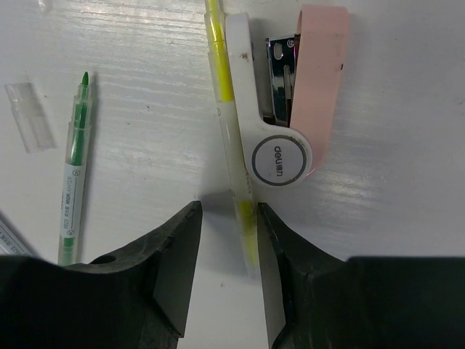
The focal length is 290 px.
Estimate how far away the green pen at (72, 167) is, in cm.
14.5
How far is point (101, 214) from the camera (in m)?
0.162
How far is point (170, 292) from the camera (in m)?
0.089
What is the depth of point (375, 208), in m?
0.142
